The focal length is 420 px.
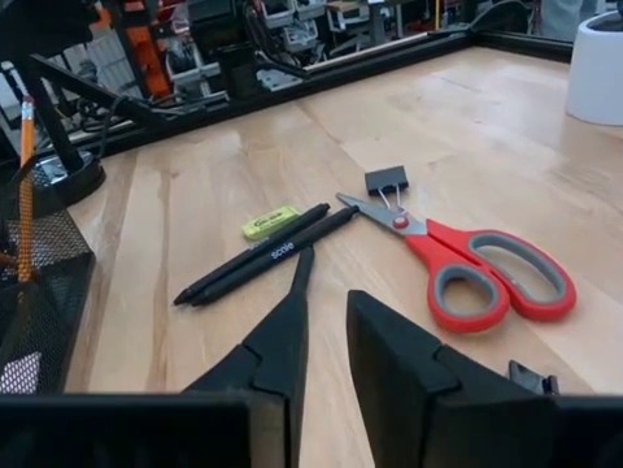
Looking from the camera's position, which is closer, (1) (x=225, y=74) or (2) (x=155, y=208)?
(2) (x=155, y=208)

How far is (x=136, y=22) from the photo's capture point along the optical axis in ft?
1.03

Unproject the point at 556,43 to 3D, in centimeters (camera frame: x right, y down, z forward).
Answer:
(30.3, -23.7, 53.8)

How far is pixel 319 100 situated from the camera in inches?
23.54

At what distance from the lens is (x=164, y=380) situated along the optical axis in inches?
9.02

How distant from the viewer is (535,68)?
1.740 feet

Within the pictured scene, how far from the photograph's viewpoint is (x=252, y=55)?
0.59 metres

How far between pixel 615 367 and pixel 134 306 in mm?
278

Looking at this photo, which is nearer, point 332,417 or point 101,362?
point 332,417

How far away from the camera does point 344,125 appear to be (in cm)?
50.2

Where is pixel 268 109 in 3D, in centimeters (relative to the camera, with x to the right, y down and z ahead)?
(-6.5, -18.3, 61.5)

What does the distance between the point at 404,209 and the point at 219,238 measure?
5.89 inches

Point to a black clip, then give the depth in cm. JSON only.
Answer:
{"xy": [386, 180], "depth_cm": 34.8}

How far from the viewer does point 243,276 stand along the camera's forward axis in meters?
0.28

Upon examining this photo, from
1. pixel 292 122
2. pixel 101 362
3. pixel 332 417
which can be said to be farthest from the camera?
pixel 292 122

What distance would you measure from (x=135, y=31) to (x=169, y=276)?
2288mm

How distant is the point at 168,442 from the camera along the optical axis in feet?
0.11

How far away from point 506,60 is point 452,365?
0.62 metres
